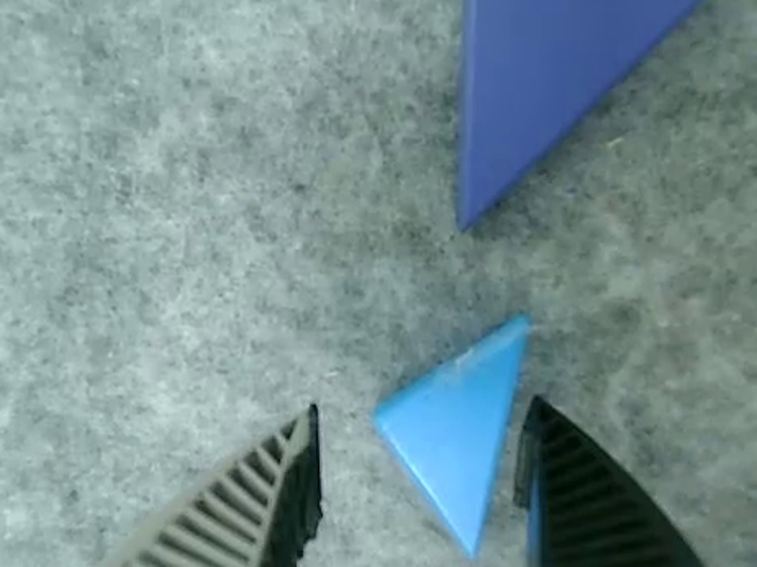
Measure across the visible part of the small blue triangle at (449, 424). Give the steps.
Real size ≈ 2.4 cm
Endpoints: (379, 407), (505, 438)
Size in pixels = √((505 − 379)² + (438 − 407)²) = 130 px
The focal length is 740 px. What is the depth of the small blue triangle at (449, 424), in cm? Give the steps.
Depth = focal length × real size / size in pixels = 740 × 2.4 / 130 = 13.7 cm
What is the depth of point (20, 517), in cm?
15.0
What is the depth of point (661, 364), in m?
0.14
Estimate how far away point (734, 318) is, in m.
0.14
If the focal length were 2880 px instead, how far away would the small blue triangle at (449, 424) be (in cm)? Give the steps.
Depth = focal length × real size / size in pixels = 2880 × 2.4 / 130 = 53.2 cm
